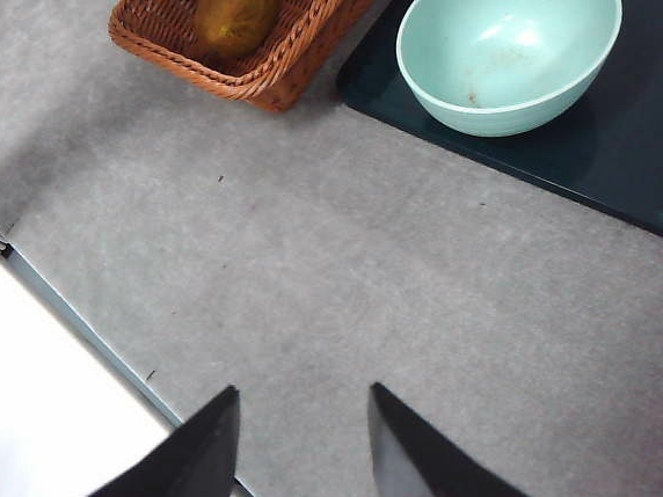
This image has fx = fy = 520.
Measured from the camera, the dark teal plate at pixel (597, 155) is 308mm away.
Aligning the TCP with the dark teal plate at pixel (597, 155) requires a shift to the right.
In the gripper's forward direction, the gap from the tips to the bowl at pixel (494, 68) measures 275mm.
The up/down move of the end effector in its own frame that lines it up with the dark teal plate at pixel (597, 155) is 27mm up.
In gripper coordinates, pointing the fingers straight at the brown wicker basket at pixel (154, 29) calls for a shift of 127mm to the left and 107mm up.
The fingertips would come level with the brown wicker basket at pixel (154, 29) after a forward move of 396mm.
